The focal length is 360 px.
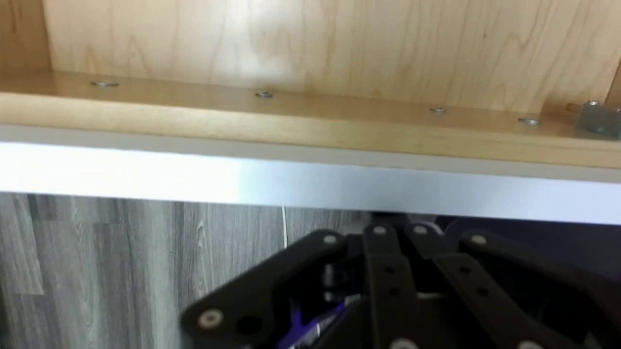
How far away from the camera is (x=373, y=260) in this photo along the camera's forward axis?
10.2 cm

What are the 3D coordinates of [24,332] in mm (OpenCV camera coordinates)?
(-900, 491, 1111)

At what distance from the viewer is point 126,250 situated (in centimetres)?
102.5

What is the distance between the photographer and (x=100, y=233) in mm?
1002

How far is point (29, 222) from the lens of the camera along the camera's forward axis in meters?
0.977

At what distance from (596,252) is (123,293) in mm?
1176

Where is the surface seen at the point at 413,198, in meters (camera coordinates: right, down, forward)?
(0.040, 0.009, 0.141)

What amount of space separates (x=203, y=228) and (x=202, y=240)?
0.136 ft

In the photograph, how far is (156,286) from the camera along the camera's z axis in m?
1.073

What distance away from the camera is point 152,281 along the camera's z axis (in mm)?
1066

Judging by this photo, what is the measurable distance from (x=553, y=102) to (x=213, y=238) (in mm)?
939

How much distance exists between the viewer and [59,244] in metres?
1.006

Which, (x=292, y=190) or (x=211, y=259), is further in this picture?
(x=211, y=259)

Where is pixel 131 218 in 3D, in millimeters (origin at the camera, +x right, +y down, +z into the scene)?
(-507, 119, 991)

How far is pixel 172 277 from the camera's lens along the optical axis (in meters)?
1.064

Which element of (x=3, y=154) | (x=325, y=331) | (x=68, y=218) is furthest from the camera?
(x=68, y=218)

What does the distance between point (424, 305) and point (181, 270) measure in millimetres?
1081

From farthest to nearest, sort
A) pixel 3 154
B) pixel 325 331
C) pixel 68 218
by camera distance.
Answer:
1. pixel 68 218
2. pixel 3 154
3. pixel 325 331

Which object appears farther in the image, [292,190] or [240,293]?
[292,190]

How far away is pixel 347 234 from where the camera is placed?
0.132 m

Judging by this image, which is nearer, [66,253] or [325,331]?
[325,331]

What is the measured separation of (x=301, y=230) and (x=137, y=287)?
20.72 inches

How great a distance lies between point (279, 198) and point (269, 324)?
0.191ft
